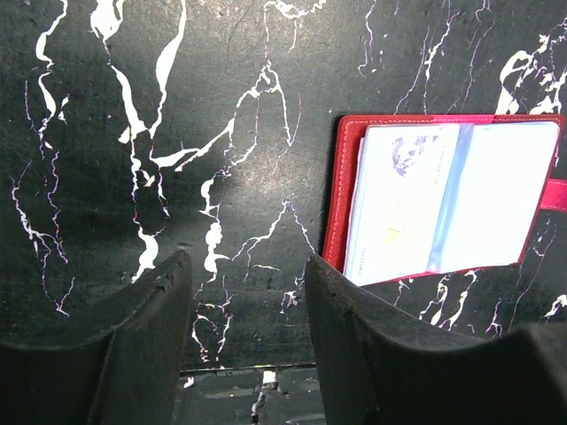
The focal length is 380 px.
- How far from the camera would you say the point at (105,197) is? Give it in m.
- 0.172 m
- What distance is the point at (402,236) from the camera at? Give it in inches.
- 9.1 in
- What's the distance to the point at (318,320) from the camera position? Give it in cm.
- 11.7 cm
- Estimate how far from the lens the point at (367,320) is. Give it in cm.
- 8.4 cm
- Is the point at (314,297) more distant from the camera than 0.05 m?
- yes
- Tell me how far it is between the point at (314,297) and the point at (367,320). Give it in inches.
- 1.5 in
